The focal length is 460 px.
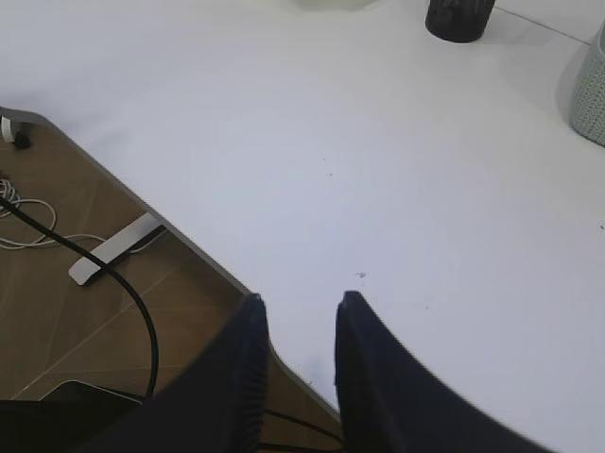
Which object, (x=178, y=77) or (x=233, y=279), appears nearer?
(x=233, y=279)

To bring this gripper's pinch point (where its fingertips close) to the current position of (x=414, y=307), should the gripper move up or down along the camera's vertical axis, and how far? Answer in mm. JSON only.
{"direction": "down", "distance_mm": 53}

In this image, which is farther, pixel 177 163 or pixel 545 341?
pixel 177 163

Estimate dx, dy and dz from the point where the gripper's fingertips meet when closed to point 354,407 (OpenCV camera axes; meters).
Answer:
(0.011, 0.015, -0.026)

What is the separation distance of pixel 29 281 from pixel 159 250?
1.189 ft

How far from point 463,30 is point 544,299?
0.378 m

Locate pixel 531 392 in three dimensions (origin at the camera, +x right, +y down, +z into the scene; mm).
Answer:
(160, 129, 329)

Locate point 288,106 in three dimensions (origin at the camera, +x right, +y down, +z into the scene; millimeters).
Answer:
(-17, -115, 520)

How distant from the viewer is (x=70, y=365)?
3.889 ft

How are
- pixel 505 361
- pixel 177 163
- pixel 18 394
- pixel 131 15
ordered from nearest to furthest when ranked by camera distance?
pixel 505 361
pixel 177 163
pixel 131 15
pixel 18 394

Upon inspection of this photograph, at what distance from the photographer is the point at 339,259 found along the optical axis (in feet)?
1.292

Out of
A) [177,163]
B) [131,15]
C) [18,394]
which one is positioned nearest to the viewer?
[177,163]

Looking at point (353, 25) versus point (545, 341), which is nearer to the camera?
point (545, 341)

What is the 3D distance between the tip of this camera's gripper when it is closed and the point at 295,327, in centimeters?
24.2

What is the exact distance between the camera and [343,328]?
0.339ft

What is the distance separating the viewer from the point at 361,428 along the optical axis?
0.287 ft

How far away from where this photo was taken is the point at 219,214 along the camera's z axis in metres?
0.420

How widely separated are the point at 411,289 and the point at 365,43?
361mm

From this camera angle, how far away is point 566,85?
565 mm

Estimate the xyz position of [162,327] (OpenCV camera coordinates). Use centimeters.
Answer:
(-38.0, 31.8, 124.7)

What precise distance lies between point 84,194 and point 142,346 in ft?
1.919

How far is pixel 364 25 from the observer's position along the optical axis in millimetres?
633

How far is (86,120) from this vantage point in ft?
1.627

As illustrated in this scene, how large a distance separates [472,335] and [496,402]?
0.049 meters

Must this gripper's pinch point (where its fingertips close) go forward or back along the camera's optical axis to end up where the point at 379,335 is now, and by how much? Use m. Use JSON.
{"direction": "back", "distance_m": 0.028}

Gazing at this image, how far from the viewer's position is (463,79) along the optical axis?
56.4 cm

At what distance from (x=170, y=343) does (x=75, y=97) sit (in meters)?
0.852
